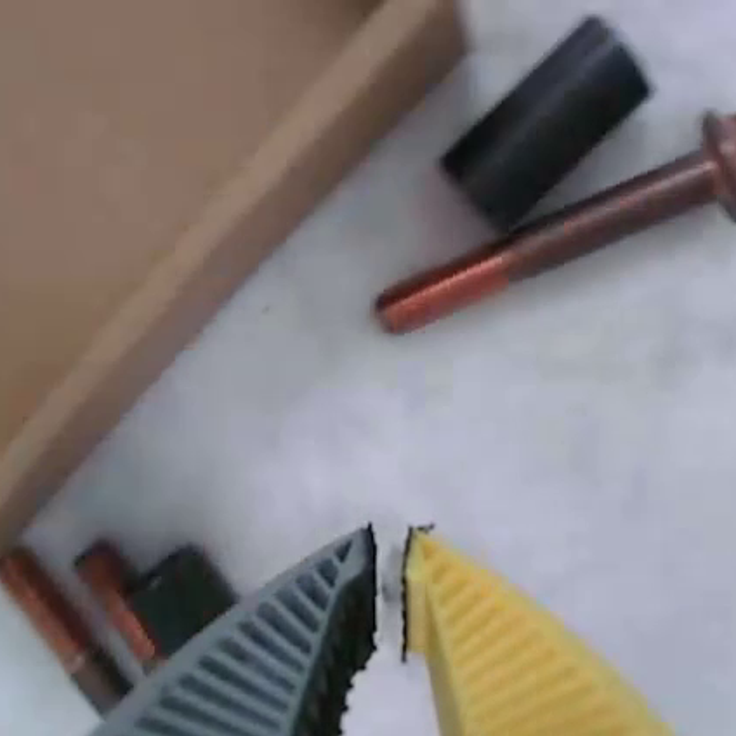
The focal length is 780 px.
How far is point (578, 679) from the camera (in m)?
0.098
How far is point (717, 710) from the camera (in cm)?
19.1
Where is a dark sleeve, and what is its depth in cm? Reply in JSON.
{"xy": [186, 598], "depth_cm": 18.5}
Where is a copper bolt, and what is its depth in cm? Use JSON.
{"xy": [584, 226], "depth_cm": 15.8}
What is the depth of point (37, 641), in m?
0.199
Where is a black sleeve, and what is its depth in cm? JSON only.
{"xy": [547, 120], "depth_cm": 15.2}
